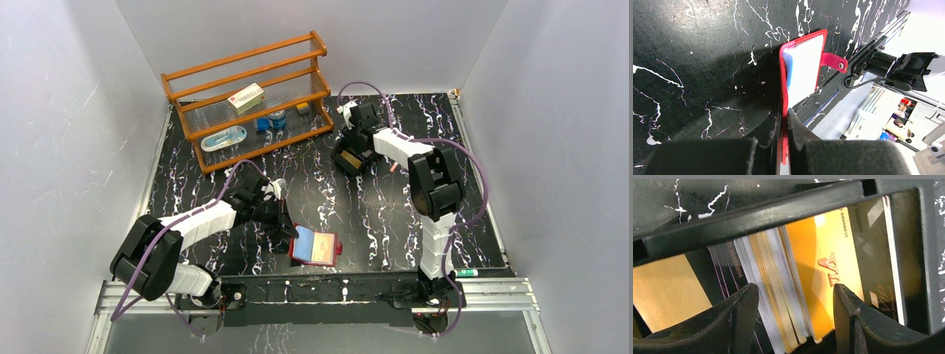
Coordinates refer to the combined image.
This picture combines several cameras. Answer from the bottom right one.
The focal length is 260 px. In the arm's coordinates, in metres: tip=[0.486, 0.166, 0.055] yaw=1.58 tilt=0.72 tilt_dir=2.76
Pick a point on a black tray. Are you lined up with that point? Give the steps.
Black tray: pixel (781, 211)
Where the gripper would land if lowered vertically: (788, 282)
Offset right in the picture ≈ -0.016 m
Offset up in the picture ≈ 0.046 m
Picture right, in the arm's axes = (cos(yaw), sin(yaw)) = (cos(1.58), sin(1.58)) = (-0.009, 1.000)
Picture up, in the arm's axes = (-sin(yaw), cos(yaw)) = (-1.000, -0.009)
Move = offset right × picture right + offset up × picture up = -0.016 × (-0.009, 1.000) + 0.046 × (-1.000, -0.009) = (-0.046, -0.016) m
Goal = tip + move = (0.486, 0.166) + (-0.046, -0.016) = (0.440, 0.150) m
Distance to move = √((-0.046)² + (-0.016)²) = 0.049 m
Lined up (within 0.02 m)? 0.049 ≥ 0.02, so no
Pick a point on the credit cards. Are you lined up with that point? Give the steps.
Credit cards: pixel (780, 272)
Where the gripper would land if lowered vertically: (788, 282)
Offset right in the picture ≈ -0.005 m
Offset up in the picture ≈ 0.007 m
Picture right, in the arm's axes = (cos(yaw), sin(yaw)) = (cos(1.58), sin(1.58)) = (-0.009, 1.000)
Picture up, in the arm's axes = (-sin(yaw), cos(yaw)) = (-1.000, -0.009)
Move = offset right × picture right + offset up × picture up = -0.005 × (-0.009, 1.000) + 0.007 × (-1.000, -0.009) = (-0.007, -0.005) m
Goal = tip + move = (0.486, 0.166) + (-0.007, -0.005) = (0.479, 0.161) m
Distance to move = √((-0.007)² + (-0.005)²) = 0.009 m
Lined up (within 0.02 m)? 0.009 < 0.02, so yes
